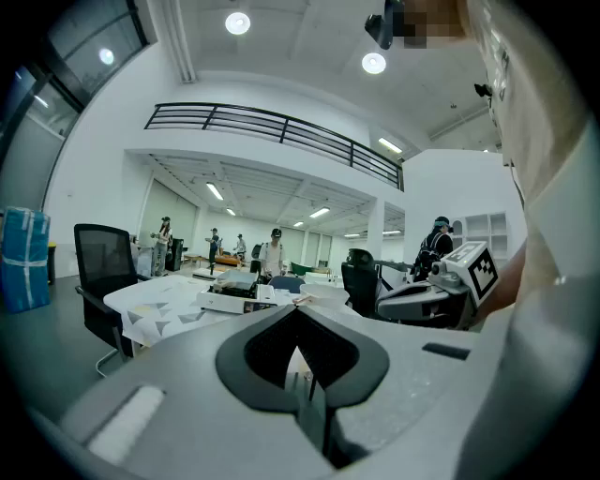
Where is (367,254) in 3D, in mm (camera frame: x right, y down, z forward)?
(592, 141, 1141)

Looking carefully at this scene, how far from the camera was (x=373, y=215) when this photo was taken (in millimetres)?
2776

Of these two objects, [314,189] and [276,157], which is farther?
[314,189]

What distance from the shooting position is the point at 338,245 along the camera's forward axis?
5.866 m

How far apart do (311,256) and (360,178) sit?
3.928 meters

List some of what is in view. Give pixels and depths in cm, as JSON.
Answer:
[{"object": "distant stove", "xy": [231, 301], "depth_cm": 50.8}]

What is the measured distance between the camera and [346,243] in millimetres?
5945

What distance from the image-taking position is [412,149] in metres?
3.548

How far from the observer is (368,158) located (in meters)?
2.918

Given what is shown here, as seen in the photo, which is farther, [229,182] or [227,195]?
[227,195]

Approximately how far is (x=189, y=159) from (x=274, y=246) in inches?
106.05

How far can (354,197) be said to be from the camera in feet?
11.265

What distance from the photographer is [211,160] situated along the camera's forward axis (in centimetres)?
223.3

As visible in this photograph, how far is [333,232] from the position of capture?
5.720 metres

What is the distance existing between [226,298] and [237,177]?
3.459 m

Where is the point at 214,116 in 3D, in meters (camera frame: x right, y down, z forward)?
(-1.626, -2.339, 1.970)

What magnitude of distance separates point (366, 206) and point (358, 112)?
2.621 m

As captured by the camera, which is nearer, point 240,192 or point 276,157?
point 276,157
